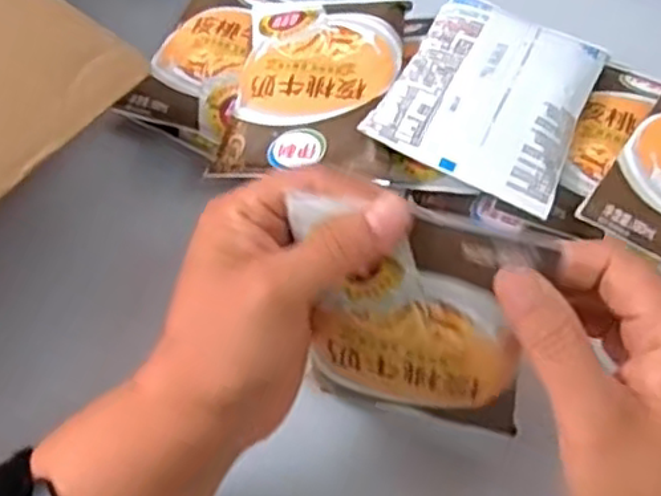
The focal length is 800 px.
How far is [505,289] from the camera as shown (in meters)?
0.28

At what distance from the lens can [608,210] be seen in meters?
0.39

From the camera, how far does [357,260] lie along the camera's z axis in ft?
0.94

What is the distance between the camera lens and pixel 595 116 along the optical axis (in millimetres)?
430

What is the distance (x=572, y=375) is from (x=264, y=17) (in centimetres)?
29.6

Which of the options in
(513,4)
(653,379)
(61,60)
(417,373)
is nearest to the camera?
(653,379)

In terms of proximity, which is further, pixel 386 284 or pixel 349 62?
pixel 349 62

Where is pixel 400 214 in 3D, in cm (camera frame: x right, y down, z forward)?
(2.5, -1.2, 28.6)

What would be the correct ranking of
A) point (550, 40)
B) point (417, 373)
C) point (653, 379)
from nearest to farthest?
point (653, 379), point (417, 373), point (550, 40)

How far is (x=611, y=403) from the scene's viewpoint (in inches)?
10.44

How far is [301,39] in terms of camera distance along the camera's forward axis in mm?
451

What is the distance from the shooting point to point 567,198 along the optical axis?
0.40 metres

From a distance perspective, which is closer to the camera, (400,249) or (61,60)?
(400,249)

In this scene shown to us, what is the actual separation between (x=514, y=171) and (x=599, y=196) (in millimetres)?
41

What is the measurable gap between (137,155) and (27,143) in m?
0.14

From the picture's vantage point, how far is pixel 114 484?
27.7cm

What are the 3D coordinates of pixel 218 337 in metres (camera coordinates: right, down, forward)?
(-0.039, 0.031, 0.277)

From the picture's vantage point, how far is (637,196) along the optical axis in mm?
389

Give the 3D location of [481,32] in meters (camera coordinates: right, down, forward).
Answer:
(0.083, -0.119, 0.434)

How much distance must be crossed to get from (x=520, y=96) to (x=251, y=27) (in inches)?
6.80

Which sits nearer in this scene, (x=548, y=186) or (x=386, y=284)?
(x=386, y=284)

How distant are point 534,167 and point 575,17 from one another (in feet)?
0.85
